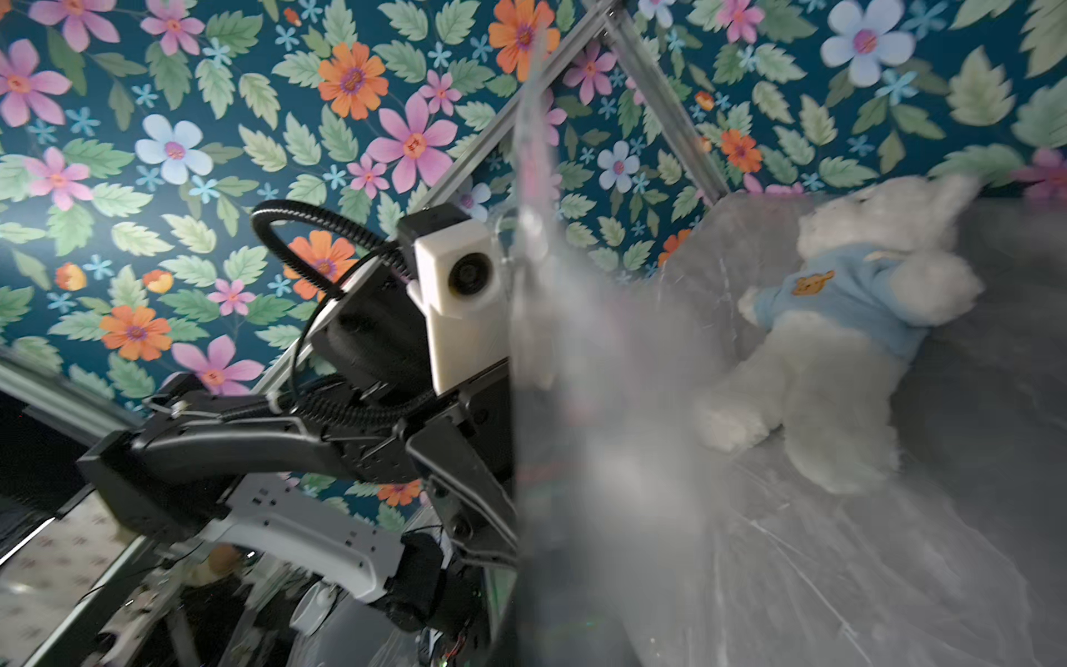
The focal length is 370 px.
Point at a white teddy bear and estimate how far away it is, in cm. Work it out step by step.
Position in the image: (883, 283)
Edge pixels: (786, 451), (917, 177)
Size in pixels = sqrt((917 - 786)^2 + (451 - 177)^2) = 304 px
Real size: about 26.8 cm
Depth = focal length * real size / size in pixels = 370 * 26.8 / 304 = 32.6 cm
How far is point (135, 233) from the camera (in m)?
0.57
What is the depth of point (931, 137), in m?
0.40
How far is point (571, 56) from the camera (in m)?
0.62
